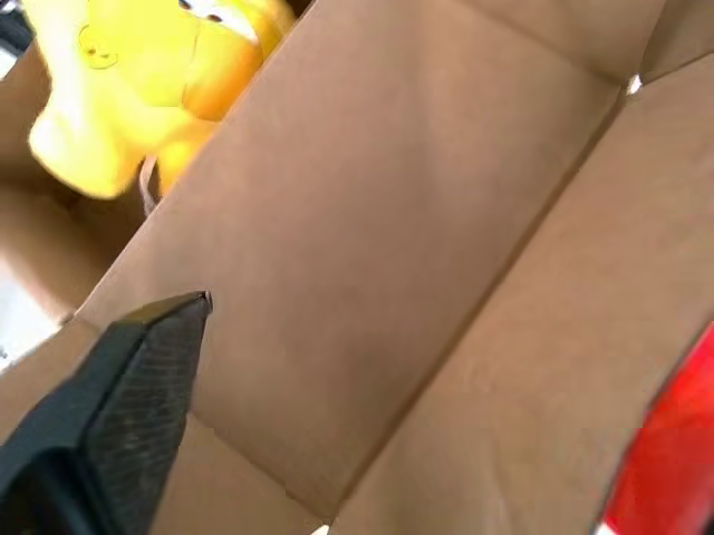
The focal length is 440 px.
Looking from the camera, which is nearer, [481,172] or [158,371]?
[158,371]

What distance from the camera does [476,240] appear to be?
0.160 m

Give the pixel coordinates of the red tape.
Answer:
(668, 457)

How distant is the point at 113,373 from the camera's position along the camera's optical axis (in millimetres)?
64

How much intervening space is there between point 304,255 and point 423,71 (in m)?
0.079

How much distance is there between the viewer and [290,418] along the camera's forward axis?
6.00 inches

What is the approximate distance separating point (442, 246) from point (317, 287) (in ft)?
0.154

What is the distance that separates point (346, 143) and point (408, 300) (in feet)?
0.195

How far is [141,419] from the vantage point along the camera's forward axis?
0.068 meters

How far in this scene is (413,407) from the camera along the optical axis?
15.3 cm

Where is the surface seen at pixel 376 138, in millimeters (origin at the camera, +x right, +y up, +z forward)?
(9, 45, 157)

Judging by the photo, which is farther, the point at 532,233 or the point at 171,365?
the point at 532,233

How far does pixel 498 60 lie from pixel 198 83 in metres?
0.110

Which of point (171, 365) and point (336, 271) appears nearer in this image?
point (171, 365)

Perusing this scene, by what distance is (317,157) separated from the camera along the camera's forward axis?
6.06 inches

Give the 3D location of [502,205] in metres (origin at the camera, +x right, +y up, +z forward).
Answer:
(0.056, 0.022, 0.162)

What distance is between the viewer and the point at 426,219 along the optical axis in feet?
0.525

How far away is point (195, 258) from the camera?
137mm
